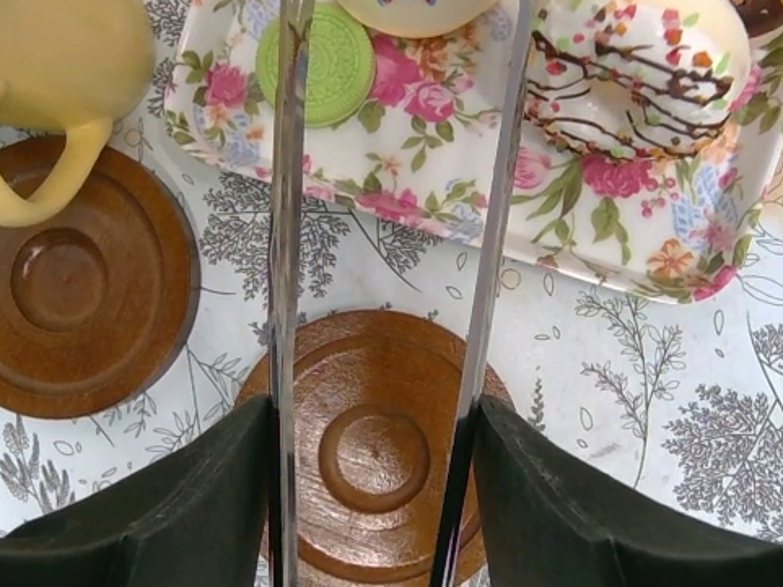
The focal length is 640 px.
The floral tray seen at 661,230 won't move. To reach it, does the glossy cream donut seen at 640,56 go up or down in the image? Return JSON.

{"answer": "down"}

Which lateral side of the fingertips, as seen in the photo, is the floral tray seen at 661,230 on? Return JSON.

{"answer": "right"}

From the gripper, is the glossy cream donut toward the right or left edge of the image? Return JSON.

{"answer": "right"}

